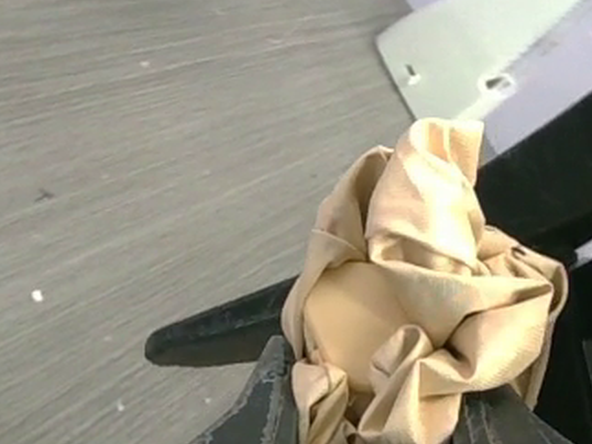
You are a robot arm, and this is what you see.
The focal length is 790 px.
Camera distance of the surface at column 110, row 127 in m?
0.448 metres
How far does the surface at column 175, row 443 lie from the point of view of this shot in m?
0.383 metres
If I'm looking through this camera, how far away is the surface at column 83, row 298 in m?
0.387 metres
